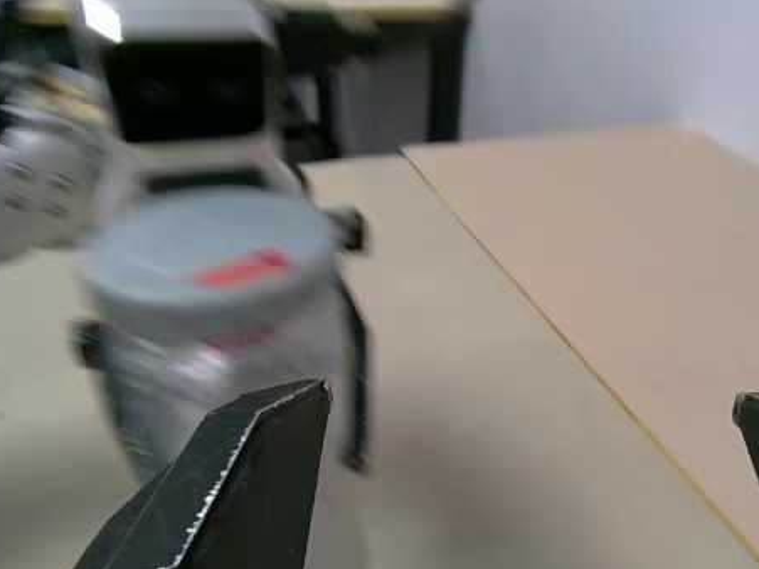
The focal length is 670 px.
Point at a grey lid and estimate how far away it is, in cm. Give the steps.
Location: (204, 263)
Endpoints: (83, 270), (331, 255)
Size in pixels = √((331 − 83)² + (270 − 255)²) = 248 px
Actual size ≈ 5.0 cm
Depth = focal length × actual size ÷ size in pixels = 670 × 5.0 ÷ 248 = 13.5 cm
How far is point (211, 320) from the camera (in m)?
0.127
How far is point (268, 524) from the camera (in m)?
0.075
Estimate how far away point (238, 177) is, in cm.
19.6
